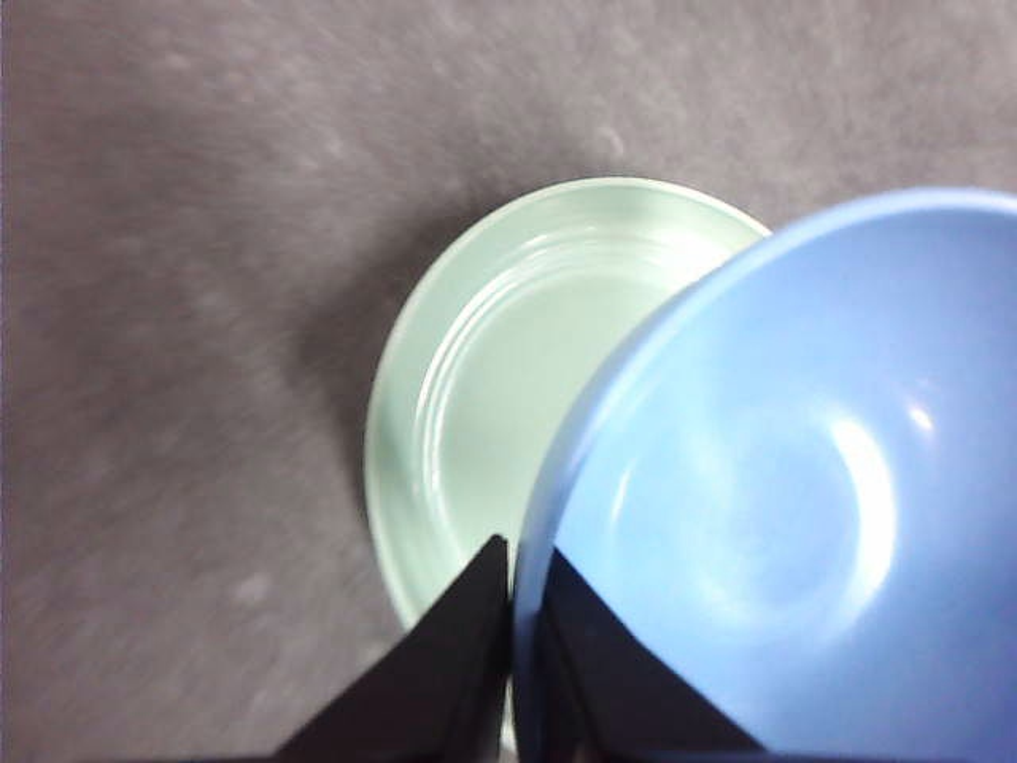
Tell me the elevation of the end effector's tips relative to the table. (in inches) 5
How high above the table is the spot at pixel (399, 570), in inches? 1
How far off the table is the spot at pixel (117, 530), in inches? 0
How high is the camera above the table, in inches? 10
